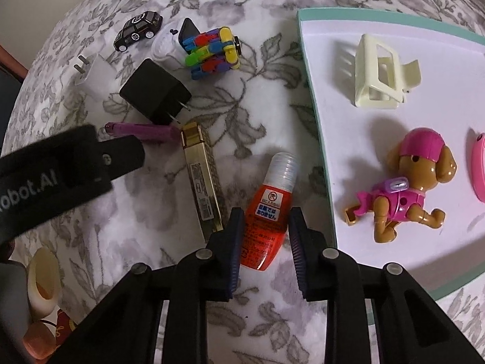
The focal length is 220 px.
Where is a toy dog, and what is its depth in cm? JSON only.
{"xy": [422, 162], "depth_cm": 9.9}
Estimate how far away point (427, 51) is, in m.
0.151
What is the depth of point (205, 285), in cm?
6.4
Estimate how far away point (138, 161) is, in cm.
10.4
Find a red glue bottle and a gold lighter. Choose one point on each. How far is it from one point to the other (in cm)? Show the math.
Red glue bottle: at (269, 208), depth: about 12.3 cm
Gold lighter: at (201, 166), depth: about 13.3 cm
Difference across the image: about 4.9 cm
Depth difference = 13.3 - 12.3 = 1.0 cm
Total distance = sqrt(difference across the image^2 + depth difference^2) = sqrt(4.9^2 + 1.0^2) = 5.0 cm
